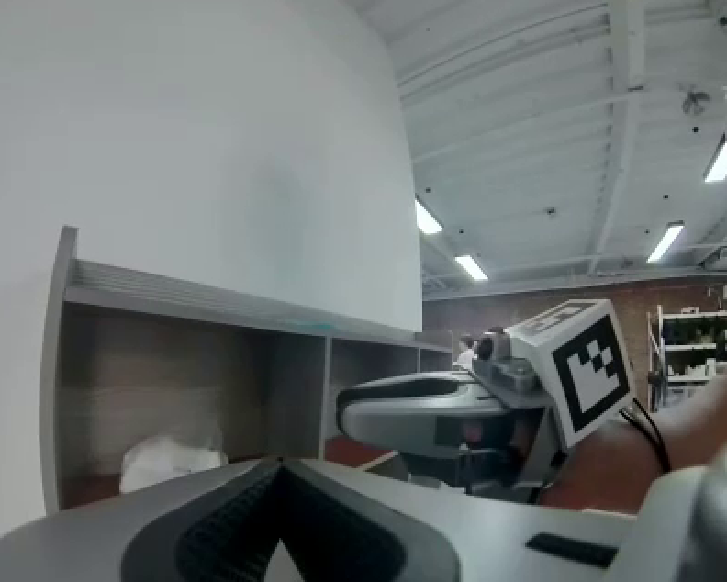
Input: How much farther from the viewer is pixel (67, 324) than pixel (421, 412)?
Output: 1.0 inches
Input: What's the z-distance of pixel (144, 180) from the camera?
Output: 11.6 inches
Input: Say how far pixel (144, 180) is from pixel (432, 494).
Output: 17.6 inches
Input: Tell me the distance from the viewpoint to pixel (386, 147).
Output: 39.1 inches
